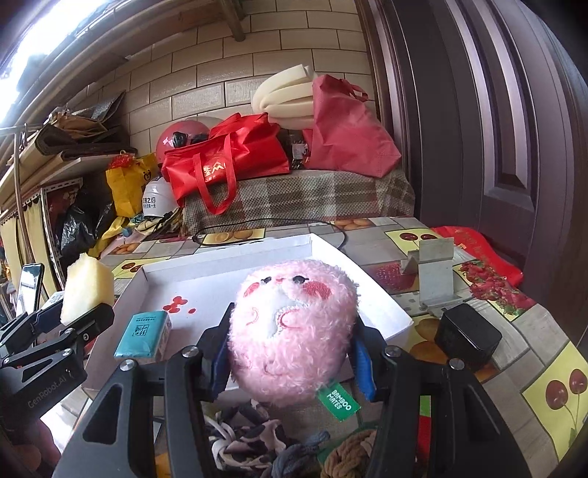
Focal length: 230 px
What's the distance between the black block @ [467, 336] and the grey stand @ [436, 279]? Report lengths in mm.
~114 mm
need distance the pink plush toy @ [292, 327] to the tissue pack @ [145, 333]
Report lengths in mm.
~192 mm
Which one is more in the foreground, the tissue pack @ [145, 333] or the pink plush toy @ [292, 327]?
The pink plush toy
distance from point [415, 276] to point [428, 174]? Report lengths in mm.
~459 mm
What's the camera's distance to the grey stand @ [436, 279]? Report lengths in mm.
~247 mm
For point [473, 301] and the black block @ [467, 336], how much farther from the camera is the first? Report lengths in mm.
~79 mm
